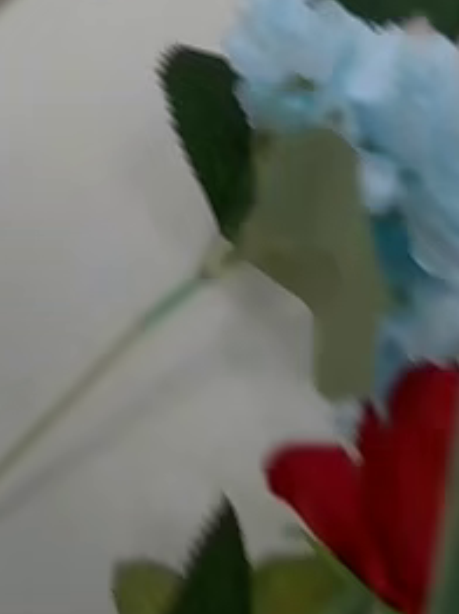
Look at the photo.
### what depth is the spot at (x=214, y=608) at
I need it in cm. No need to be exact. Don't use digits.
Twenty-six centimetres.

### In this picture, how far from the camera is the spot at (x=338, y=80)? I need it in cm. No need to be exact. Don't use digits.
Twenty-nine centimetres.

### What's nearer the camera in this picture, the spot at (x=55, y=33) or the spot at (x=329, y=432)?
The spot at (x=329, y=432).

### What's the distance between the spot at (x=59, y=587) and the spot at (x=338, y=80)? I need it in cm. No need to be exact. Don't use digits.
Twenty-one centimetres.

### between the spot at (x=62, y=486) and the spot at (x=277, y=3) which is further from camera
The spot at (x=62, y=486).

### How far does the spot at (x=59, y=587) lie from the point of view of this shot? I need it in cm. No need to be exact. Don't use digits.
Thirty-six centimetres.

